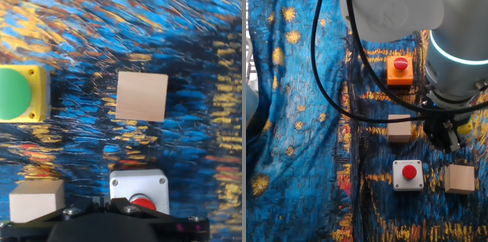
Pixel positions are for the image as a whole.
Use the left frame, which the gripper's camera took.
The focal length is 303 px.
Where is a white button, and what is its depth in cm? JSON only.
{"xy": [138, 192], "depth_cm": 37.2}
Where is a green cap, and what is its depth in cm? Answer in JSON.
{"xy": [6, 91], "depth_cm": 34.9}
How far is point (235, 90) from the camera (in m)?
0.424
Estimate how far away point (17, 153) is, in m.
0.438
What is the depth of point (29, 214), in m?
0.387
